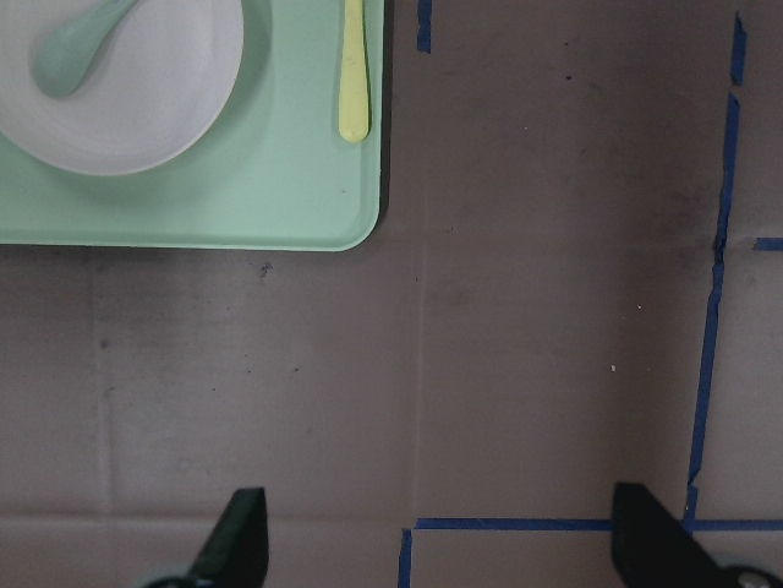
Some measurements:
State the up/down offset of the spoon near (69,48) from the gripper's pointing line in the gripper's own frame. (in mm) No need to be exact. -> 206 mm up
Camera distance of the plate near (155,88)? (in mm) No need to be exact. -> 415 mm
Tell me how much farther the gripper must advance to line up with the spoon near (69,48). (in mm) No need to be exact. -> 271 mm
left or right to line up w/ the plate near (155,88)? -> left
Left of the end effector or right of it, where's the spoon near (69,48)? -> left
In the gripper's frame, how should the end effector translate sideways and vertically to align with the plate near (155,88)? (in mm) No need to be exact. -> 186 mm left / 178 mm up
